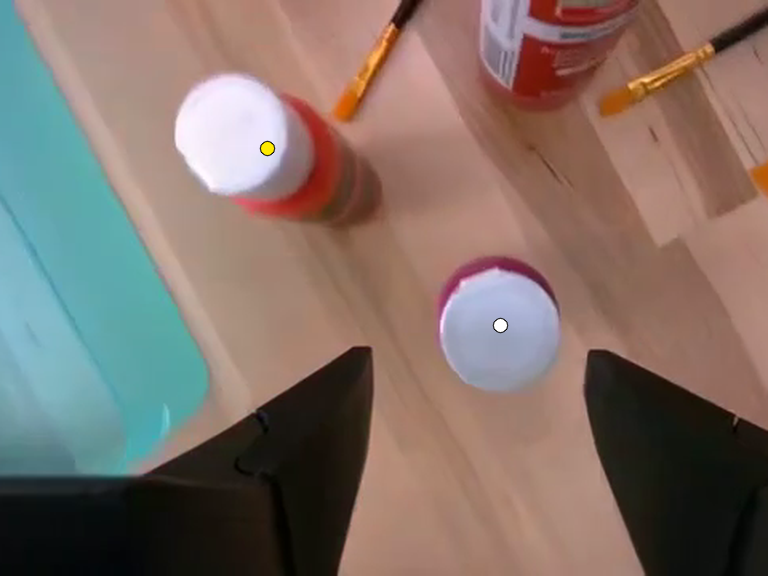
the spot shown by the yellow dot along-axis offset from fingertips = 2.4 cm
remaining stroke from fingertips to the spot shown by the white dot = 0.9 cm
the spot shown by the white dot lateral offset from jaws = right: 0.4 cm
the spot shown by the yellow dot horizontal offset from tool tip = left: 4.8 cm
